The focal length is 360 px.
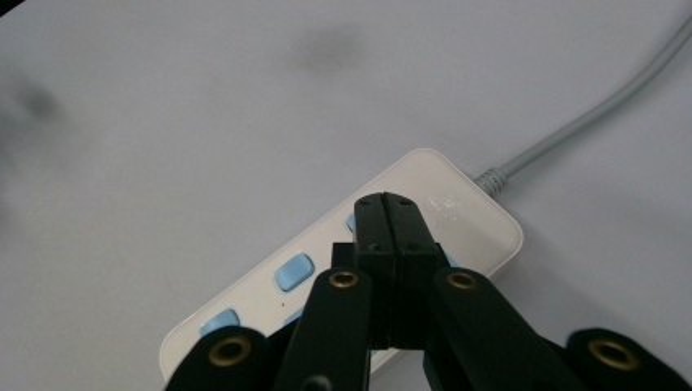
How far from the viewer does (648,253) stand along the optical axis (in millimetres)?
161

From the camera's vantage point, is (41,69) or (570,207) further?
(41,69)

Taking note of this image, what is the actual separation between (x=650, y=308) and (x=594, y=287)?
2.1 centimetres

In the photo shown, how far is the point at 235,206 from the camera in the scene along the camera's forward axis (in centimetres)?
22.6

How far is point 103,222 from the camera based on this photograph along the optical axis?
247mm

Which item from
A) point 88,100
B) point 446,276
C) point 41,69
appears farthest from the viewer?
point 41,69

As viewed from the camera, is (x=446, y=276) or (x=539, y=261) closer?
(x=446, y=276)

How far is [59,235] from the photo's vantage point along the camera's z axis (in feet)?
0.826

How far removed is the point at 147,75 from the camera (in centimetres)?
31.2

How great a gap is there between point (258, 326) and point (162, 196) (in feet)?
0.448

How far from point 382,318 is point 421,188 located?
100mm

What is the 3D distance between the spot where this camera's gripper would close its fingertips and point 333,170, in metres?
0.112

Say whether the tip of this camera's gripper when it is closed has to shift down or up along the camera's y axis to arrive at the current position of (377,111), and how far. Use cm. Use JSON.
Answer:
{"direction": "up", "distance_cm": 6.2}

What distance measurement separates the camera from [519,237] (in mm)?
150

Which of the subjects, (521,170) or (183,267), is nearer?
(521,170)

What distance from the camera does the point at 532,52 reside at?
0.741 feet

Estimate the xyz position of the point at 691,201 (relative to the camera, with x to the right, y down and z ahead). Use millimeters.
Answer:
(161, 3, 164)

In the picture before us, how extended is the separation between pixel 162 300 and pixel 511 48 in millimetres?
270

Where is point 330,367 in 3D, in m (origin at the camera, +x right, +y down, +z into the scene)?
(-0.002, 0.024, 0.050)

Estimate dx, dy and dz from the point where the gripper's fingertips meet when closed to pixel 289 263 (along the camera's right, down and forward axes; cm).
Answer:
(-3.5, 2.5, 5.4)

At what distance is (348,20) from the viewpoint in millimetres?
281

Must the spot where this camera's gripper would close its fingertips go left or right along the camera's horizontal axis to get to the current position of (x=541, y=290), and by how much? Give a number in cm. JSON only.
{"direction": "right", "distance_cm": 8.3}

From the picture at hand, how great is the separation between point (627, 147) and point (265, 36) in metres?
0.265

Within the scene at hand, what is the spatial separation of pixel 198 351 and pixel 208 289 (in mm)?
160

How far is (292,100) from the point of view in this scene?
256 millimetres

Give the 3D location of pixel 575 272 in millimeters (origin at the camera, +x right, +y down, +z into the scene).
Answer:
(107, 36, 165)

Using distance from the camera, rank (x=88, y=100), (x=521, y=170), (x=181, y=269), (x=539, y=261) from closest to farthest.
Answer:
(x=539, y=261)
(x=521, y=170)
(x=181, y=269)
(x=88, y=100)
